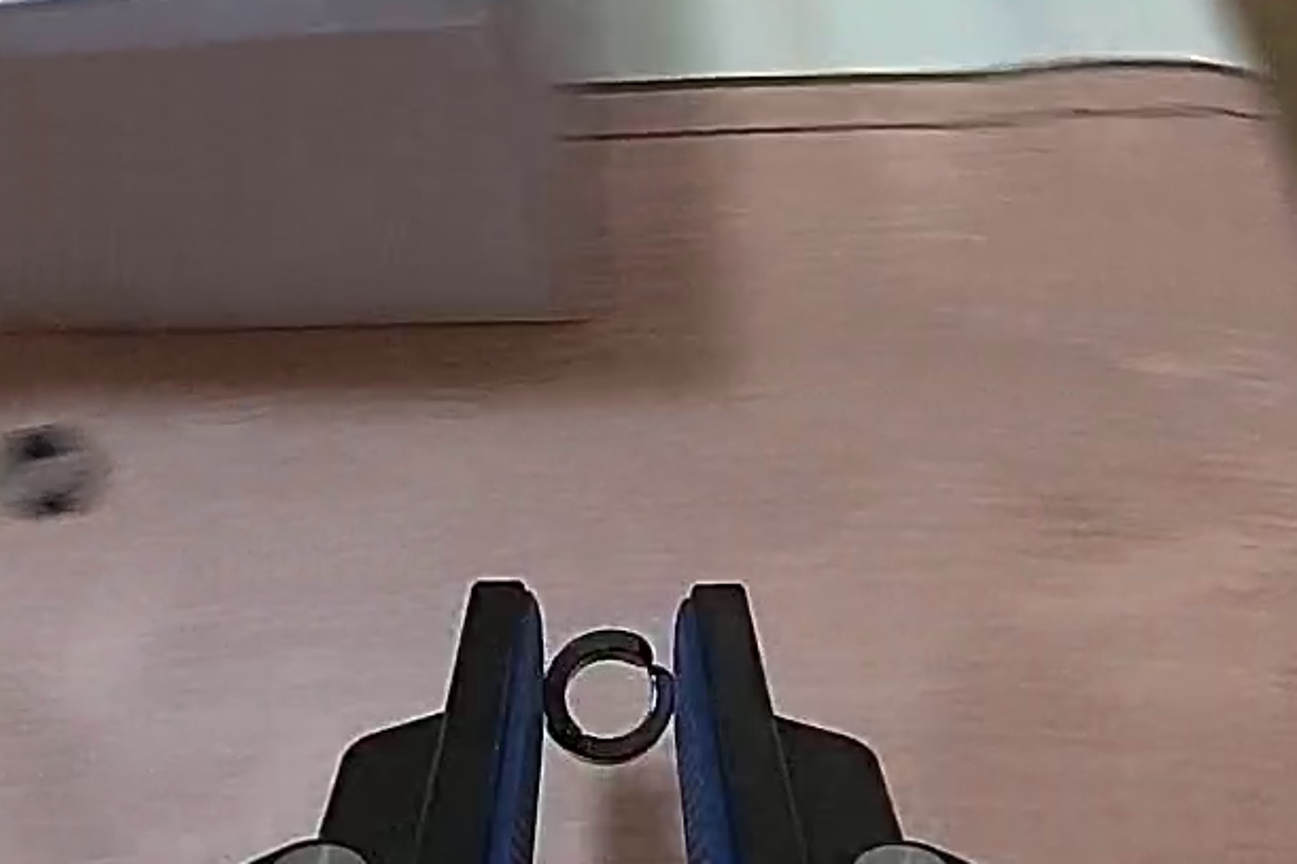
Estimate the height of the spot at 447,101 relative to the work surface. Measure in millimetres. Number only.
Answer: 50
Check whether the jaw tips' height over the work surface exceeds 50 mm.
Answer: no
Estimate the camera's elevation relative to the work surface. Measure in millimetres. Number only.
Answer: 164
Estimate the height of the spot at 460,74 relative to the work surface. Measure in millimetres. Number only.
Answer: 55
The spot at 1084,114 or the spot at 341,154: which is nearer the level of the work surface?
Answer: spot at 1084,114
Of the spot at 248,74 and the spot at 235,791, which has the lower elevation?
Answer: spot at 235,791
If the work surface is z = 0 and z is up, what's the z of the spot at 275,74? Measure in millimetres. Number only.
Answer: 56
